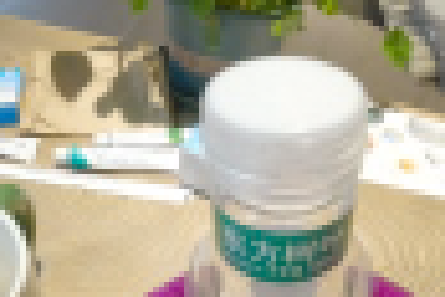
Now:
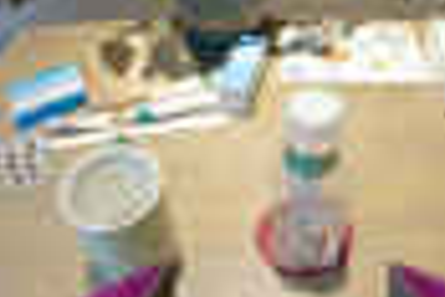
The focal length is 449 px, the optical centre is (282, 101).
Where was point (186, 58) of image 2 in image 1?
[158, 101]
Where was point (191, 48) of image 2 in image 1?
[167, 88]
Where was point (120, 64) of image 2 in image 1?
[72, 84]
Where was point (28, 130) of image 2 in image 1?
out of view
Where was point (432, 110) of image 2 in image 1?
out of view
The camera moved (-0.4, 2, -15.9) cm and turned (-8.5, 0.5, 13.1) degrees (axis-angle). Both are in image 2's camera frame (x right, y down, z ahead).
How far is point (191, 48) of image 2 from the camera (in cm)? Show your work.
Same point in image 1: (167, 88)
Lens distortion: small
Without the rotation = (167, 88) rotated by (8.5, -0.5, -13.1) degrees = (154, 48)
Parallax in x = 154 − 191 = -37 px
Pixels from centre = 154 − 282 = -128 px
Depth = (focal length × move right − pixels from centre × move ahead) ÷ parallax = (449 × (-0.4) − (-128) × (-15.9)) ÷ (-37) = (-179.6 − 2035.2) ÷ (-37) = -2214.8 ÷ (-37) = 59.9 cm
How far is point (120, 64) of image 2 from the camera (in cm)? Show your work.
Same point in image 1: (72, 84)
Lens distortion: too large to triangulate
Estimated depth ≈ 56.7 cm
